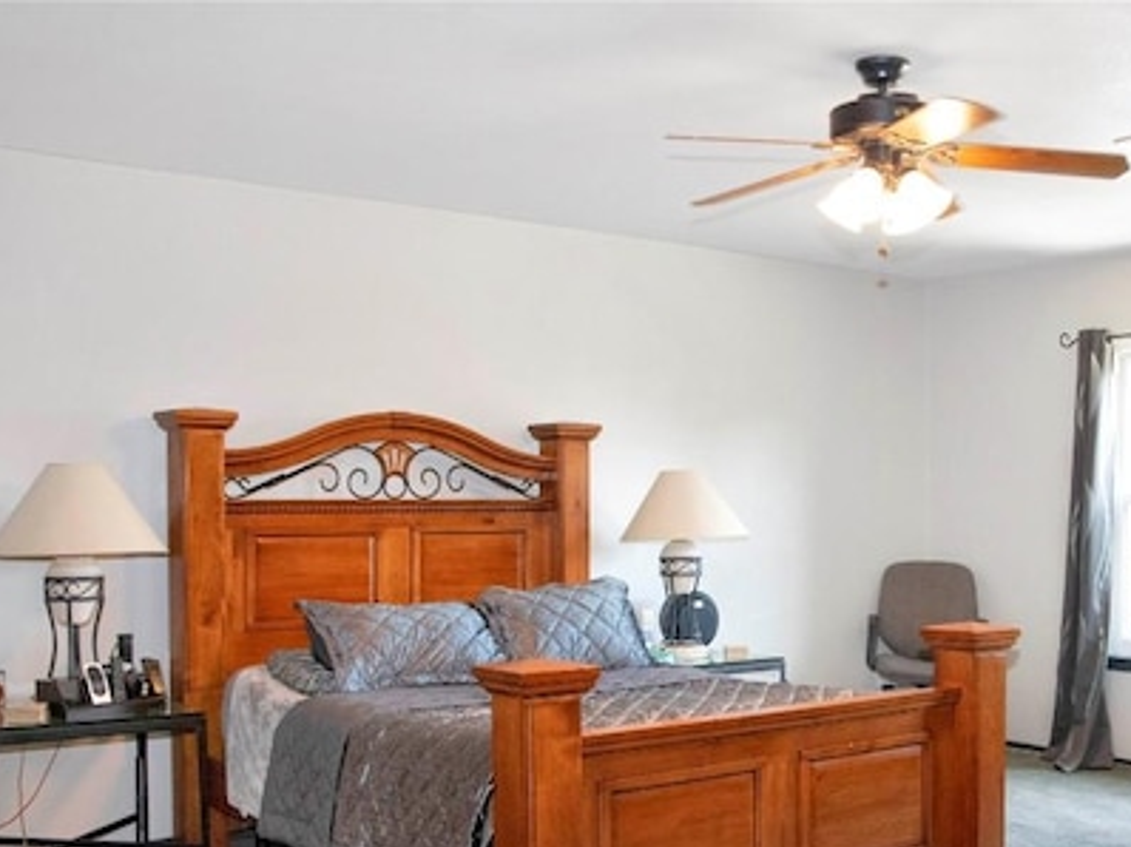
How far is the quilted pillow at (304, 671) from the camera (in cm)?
494.5
